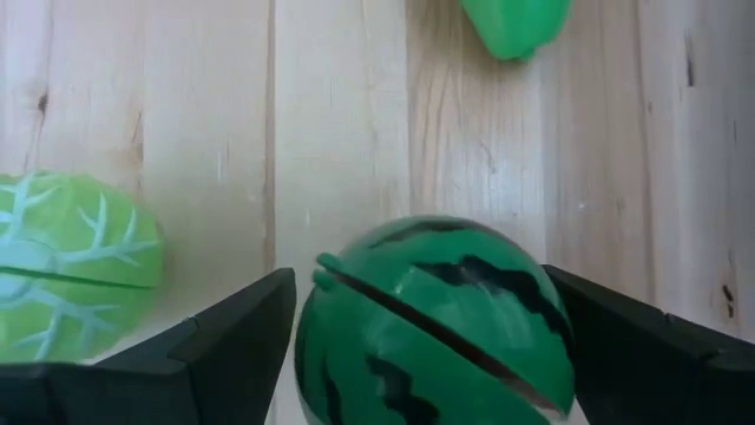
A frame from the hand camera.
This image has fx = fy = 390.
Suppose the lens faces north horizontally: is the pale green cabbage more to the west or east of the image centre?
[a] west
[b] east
a
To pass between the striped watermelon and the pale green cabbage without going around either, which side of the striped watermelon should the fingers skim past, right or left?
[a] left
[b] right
a
